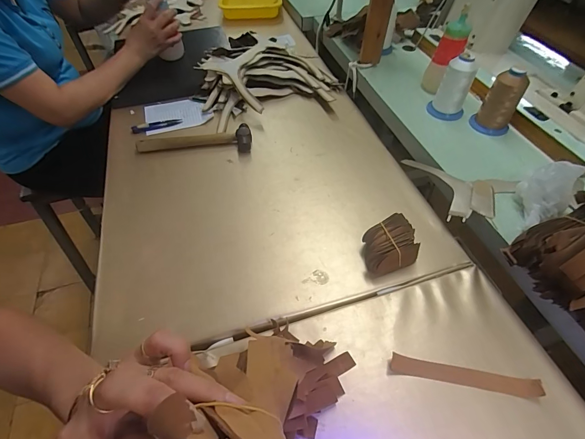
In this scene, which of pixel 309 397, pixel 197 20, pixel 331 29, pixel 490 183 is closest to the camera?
pixel 309 397

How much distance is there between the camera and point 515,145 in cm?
58.4

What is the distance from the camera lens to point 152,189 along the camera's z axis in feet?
1.843

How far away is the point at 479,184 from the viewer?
50.8 centimetres

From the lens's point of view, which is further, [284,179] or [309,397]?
[284,179]

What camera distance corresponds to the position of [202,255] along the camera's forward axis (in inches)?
18.81

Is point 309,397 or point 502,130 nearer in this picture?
point 309,397

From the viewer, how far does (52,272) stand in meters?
1.187

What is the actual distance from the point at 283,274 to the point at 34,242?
51.54 inches

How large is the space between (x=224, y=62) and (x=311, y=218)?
41.5 centimetres

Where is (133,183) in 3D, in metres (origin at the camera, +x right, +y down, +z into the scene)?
(-0.283, -0.063, 0.571)

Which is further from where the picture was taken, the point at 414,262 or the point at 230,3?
the point at 230,3

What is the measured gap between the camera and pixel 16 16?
587 millimetres

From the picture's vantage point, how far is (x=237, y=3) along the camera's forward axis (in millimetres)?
946

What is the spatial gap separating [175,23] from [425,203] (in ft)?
2.200

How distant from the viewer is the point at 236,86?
0.672 m

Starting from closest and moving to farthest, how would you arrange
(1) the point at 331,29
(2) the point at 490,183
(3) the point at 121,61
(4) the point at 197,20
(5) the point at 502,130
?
(2) the point at 490,183
(5) the point at 502,130
(3) the point at 121,61
(1) the point at 331,29
(4) the point at 197,20

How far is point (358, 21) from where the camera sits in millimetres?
759

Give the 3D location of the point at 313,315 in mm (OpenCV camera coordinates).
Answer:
(27, 126, 418)

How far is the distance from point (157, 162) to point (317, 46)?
560mm

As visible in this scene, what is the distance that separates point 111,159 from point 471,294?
2.118ft

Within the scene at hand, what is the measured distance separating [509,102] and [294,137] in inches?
15.00

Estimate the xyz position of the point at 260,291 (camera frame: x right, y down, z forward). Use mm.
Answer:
(-44, 100, 442)
